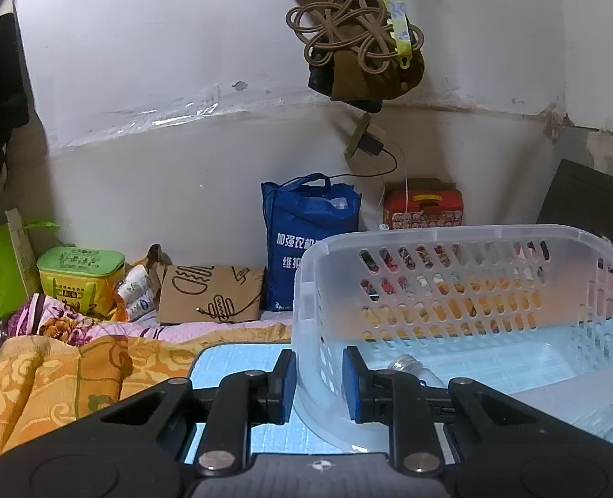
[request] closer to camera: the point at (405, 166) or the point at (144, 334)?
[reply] the point at (144, 334)
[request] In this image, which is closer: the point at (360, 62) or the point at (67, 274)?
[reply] the point at (360, 62)
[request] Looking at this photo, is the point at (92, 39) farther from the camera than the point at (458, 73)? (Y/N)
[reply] N
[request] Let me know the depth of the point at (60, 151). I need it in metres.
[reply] roughly 0.820 m
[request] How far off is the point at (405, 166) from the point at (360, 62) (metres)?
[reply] roughly 0.432 m
